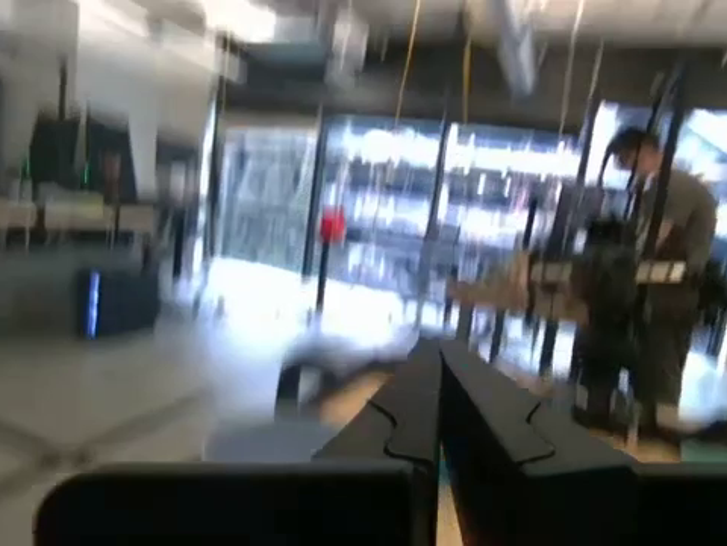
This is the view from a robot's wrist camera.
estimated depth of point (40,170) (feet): 12.1
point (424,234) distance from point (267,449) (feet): 12.6
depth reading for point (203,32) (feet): 15.0
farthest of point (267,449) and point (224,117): point (224,117)
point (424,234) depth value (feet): 13.8
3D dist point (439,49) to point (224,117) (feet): 6.9
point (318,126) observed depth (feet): 14.9
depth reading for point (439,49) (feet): 13.8
